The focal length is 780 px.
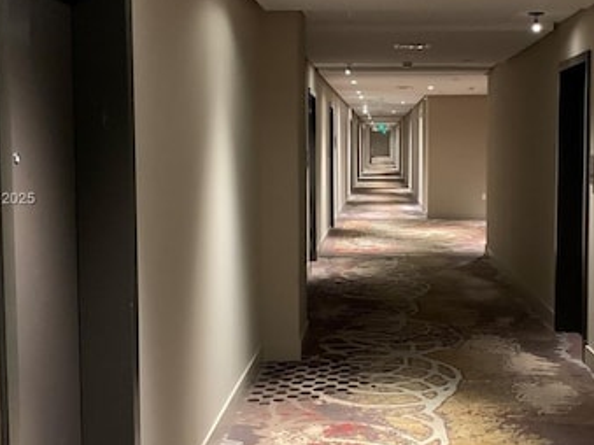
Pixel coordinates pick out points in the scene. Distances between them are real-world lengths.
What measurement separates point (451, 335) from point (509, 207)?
277 centimetres

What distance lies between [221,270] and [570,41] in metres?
3.37

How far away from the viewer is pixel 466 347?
5817 mm

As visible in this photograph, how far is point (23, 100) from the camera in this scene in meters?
2.17

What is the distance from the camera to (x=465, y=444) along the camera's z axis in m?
3.93

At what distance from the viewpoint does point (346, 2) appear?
16.3 feet

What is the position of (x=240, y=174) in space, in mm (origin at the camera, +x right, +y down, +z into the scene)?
(-328, -289, 4707)

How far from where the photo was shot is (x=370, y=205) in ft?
59.3

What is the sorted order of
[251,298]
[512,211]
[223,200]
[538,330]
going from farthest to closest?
[512,211] → [538,330] → [251,298] → [223,200]

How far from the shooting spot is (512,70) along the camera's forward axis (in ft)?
26.8

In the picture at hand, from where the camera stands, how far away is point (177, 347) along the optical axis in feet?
10.7

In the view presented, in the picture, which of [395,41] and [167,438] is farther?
[395,41]

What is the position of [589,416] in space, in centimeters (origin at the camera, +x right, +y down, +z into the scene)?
(165, 109, 430)

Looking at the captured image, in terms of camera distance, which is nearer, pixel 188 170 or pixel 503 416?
pixel 188 170

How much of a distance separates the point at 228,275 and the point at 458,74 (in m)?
6.81

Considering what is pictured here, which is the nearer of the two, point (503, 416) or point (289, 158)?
point (503, 416)

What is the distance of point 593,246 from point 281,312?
2192 mm

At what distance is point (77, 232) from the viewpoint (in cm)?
257

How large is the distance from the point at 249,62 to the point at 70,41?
8.25 ft

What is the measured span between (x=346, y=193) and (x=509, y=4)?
13.7 metres

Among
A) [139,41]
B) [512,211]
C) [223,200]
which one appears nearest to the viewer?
[139,41]

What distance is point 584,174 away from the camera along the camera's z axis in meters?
5.74

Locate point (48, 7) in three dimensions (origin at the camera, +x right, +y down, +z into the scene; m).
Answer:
(-0.72, -0.63, 2.34)
